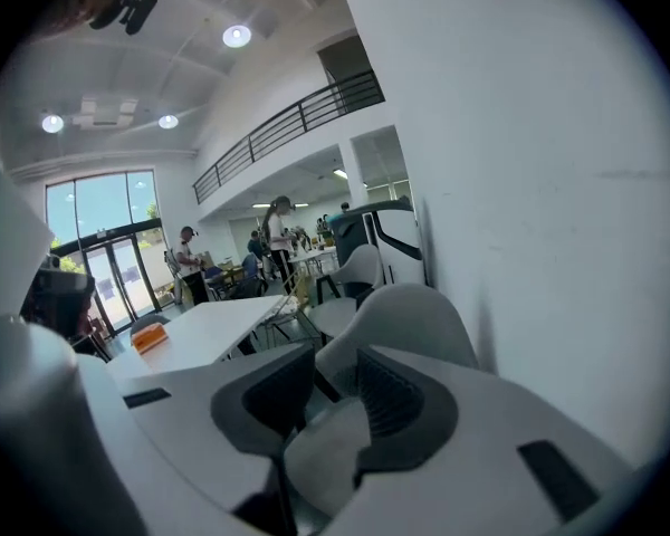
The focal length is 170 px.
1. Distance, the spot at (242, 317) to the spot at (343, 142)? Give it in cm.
Around 299.6 cm.
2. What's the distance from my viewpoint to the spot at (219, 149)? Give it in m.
Around 3.560 m.
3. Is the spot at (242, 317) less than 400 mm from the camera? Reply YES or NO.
NO.
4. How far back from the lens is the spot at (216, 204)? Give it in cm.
Around 409.7 cm.
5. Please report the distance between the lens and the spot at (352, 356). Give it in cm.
Around 52.1 cm.
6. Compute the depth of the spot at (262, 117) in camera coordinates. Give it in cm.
Around 285.8 cm.
